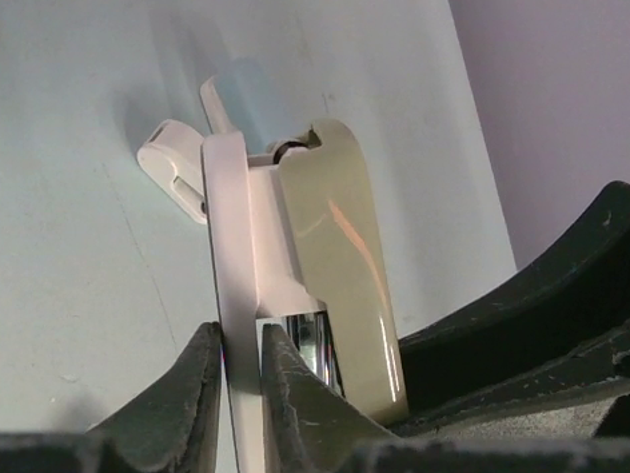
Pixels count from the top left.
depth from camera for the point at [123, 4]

About 34.6 cm.

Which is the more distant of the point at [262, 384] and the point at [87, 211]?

The point at [87, 211].

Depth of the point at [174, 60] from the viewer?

About 36.5 cm.

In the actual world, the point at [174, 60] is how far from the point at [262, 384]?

About 28.9 cm.

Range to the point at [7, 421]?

About 24.9 cm.

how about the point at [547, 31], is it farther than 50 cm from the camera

Yep.

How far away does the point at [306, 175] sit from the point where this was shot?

About 13.6 cm.

